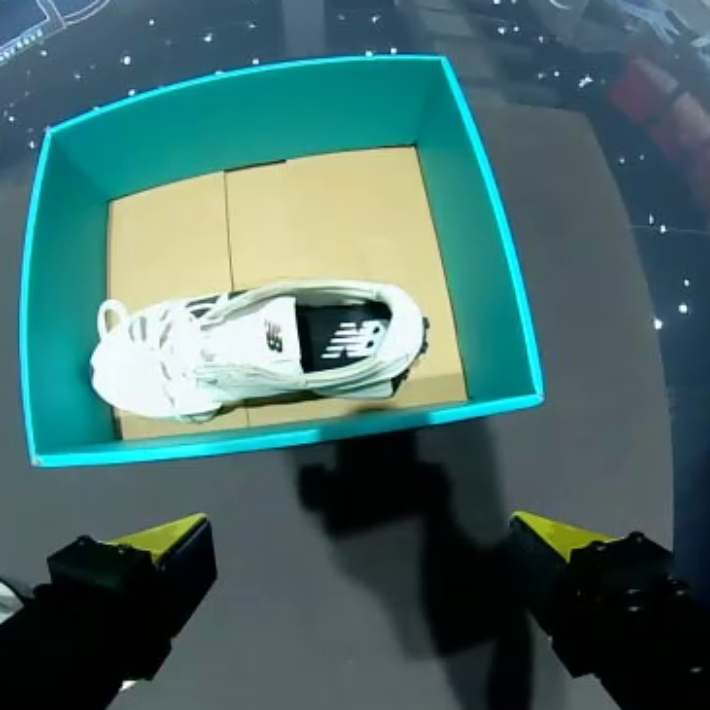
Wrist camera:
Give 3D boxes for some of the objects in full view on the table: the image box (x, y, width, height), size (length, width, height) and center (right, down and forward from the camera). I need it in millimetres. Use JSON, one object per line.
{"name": "teal box", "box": [19, 56, 524, 411], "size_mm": [380, 311, 136], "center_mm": [-88, -86, 327]}

